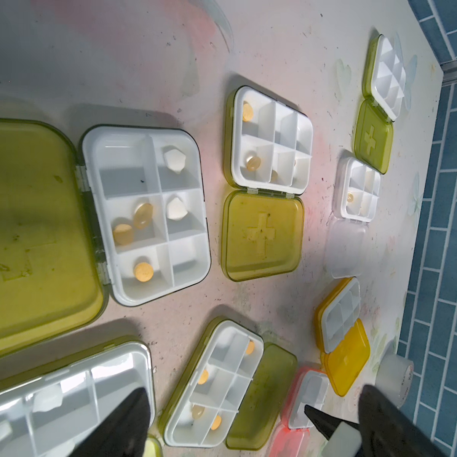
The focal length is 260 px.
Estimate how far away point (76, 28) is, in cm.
12.8
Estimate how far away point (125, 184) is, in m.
0.140
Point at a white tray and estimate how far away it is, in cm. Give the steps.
Position in the image: (131, 178)
Edge pixels: (98, 219), (204, 201)
Size in the image = √((204 - 98)² + (219 - 201)²) = 108 px
Real size ≈ 6.2 cm
Distance from the camera = focal length · real size / size in the image = 260 · 6.2 / 108 = 14.9 cm
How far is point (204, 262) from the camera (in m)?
0.183
